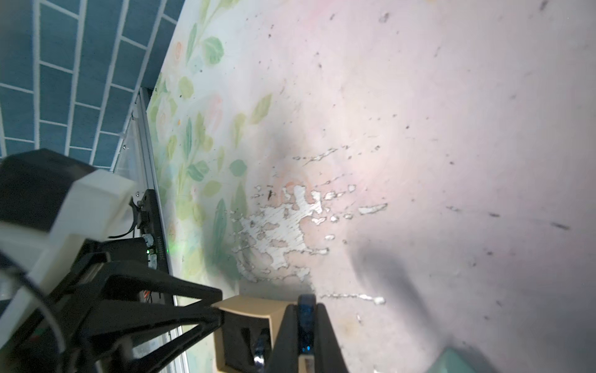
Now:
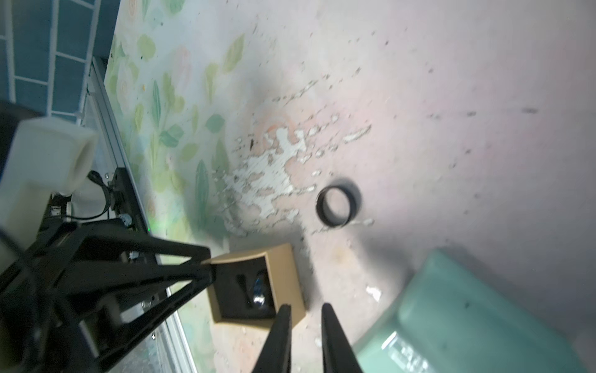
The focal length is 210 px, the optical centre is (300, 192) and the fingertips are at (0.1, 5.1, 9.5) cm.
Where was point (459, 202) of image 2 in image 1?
[479, 305]
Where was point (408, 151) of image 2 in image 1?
[424, 237]
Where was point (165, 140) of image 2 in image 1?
[192, 173]
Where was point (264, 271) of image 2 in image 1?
[267, 332]
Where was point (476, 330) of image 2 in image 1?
out of view
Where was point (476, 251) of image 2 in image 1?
[497, 364]
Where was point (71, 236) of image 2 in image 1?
[98, 270]
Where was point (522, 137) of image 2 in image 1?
[551, 252]
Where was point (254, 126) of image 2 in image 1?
[273, 179]
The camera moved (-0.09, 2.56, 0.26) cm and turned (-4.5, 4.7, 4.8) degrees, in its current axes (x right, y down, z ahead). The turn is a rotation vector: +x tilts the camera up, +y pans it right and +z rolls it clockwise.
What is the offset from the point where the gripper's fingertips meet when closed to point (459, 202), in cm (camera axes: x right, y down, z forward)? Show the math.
Match in image 1: (479, 305)
Lens distortion: small, but non-square pixels can throw off triangulation
Depth by eye ≈ 9.1 cm
Right of the camera = (x - centre x) · depth / focal length = (459 - 300) · 9.1 / 210 = 6.9 cm
Down from the camera = (y - centre y) · depth / focal length = (202 - 192) · 9.1 / 210 = 0.4 cm
Offset = (right, down, depth) - fingertips = (6.9, 0.4, 9.1) - (0.1, 5.1, 9.5) = (6.8, -4.7, -0.4) cm
Between the fingers? no
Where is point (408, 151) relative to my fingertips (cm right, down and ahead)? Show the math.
Match in image 1: (424, 237)
Lens distortion: small, but non-square pixels can throw off triangulation
Depth by eye ≈ 10.1 cm
Right of the camera = (x - centre x) · depth / focal length = (408 - 300) · 10.1 / 210 = 5.2 cm
Down from the camera = (y - centre y) · depth / focal length = (151 - 192) · 10.1 / 210 = -2.0 cm
Offset = (right, down, depth) - fingertips = (5.2, -2.0, 10.1) - (0.1, 5.1, 9.5) = (5.1, -7.1, 0.6) cm
Between the fingers? no
